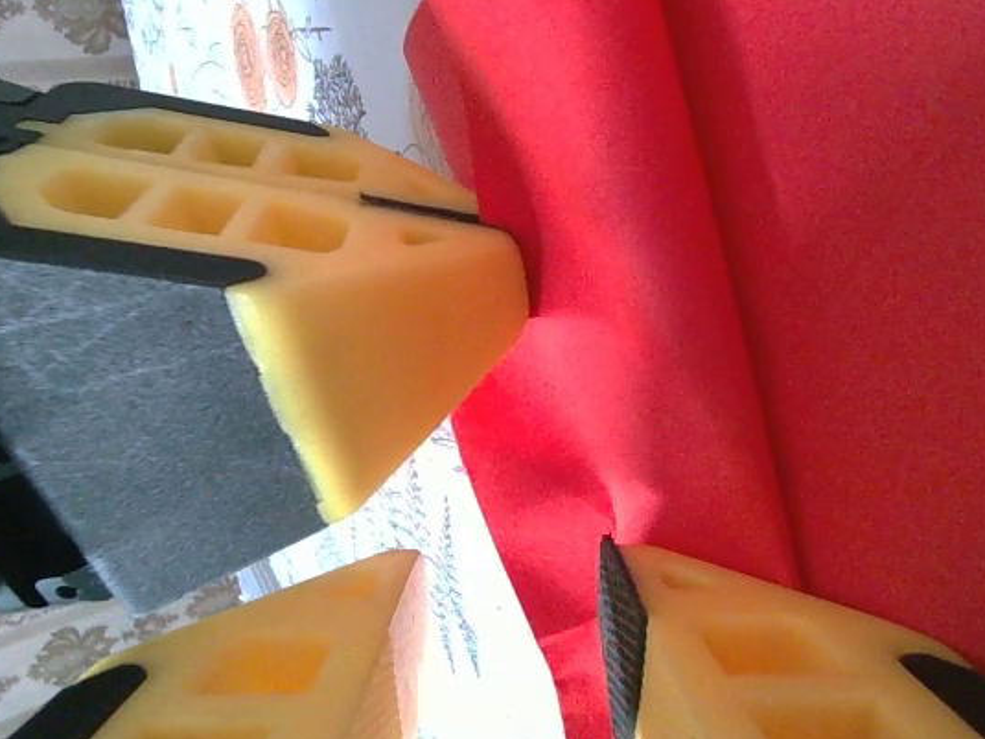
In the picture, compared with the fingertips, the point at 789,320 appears higher.
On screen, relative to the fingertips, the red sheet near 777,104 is higher.
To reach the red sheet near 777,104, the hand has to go right.
